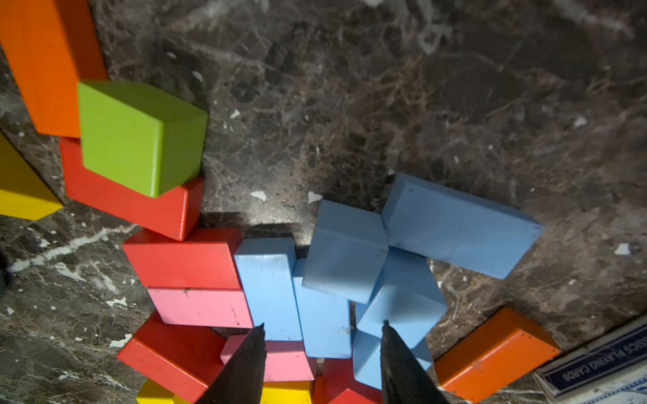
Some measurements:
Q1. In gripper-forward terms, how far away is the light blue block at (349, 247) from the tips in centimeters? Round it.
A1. 1

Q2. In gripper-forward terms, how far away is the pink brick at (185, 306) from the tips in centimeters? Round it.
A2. 3

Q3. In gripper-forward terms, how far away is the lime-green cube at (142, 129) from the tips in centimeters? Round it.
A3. 2

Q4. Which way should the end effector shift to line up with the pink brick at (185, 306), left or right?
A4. left

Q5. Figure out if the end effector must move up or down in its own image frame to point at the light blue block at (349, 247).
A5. up

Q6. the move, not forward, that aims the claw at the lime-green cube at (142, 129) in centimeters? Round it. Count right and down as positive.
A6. [-6, -8]

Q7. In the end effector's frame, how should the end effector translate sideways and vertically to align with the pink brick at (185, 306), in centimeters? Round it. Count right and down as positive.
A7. [-8, 2]

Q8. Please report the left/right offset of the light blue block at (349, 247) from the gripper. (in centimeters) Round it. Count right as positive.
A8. 1

